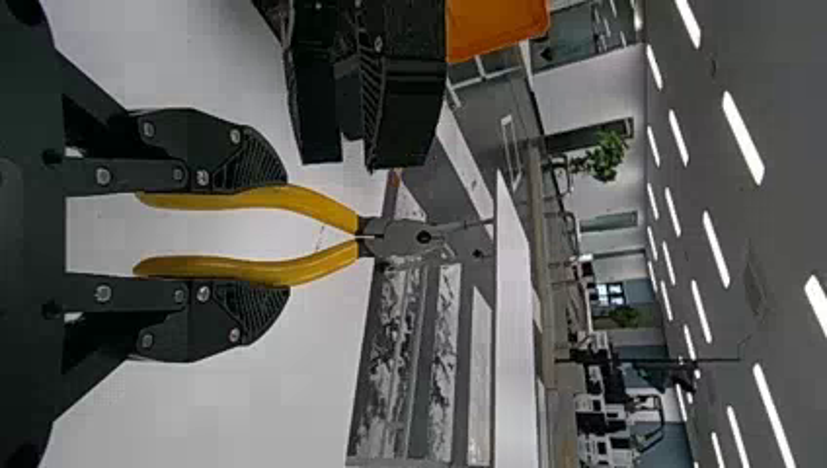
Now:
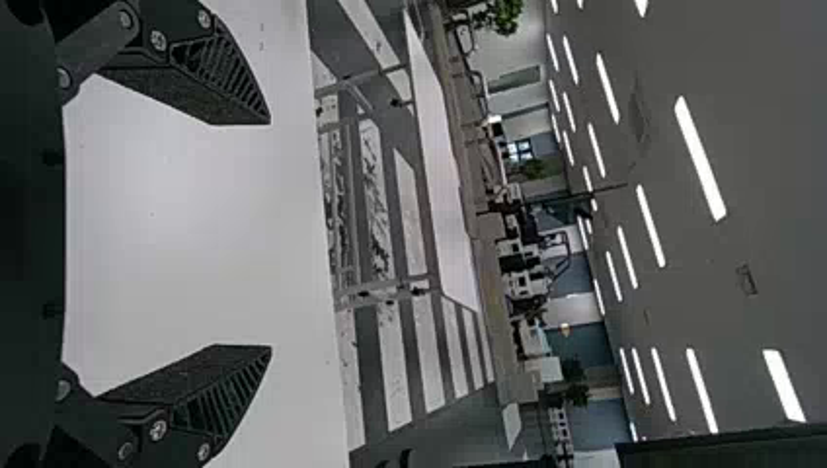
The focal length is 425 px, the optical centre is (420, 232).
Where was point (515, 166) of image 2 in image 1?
[604, 310]
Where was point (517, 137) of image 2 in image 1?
[608, 279]
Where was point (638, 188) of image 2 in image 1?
[756, 367]
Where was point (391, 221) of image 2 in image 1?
[458, 365]
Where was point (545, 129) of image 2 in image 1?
[640, 275]
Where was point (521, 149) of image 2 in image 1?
[612, 292]
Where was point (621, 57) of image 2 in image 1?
[733, 224]
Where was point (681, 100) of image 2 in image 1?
[813, 280]
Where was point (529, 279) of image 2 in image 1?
[611, 447]
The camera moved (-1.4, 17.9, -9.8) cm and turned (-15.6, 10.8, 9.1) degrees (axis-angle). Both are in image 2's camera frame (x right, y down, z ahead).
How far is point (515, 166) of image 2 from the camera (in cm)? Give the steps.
Match in image 1: (604, 310)
Lens distortion: small
With the camera's turn undone = (604, 310) rotated by (15.6, -10.8, -9.1) degrees = (515, 170)
Disparity in y = 170 - 166 = 4 px, too small to triangulate
Depth by eye ≈ 1216.2 cm
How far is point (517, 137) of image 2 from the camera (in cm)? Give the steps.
Match in image 1: (608, 279)
Lens distortion: small
With the camera's turn undone = (608, 279) rotated by (15.6, -10.8, -9.1) degrees = (516, 140)
Disparity in y = 140 - 137 = 3 px, too small to triangulate
Depth by eye ≈ 1207.8 cm
